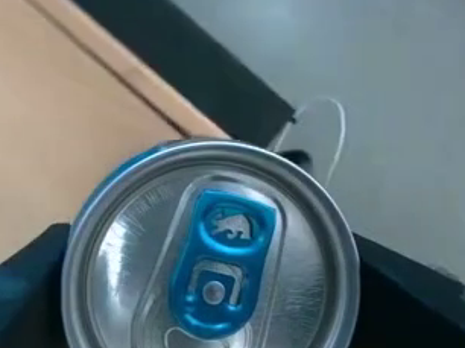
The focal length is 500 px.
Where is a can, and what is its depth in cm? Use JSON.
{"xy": [213, 266], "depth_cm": 8.4}
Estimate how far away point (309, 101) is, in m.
1.29
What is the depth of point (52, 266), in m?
0.08
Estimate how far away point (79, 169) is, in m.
0.27
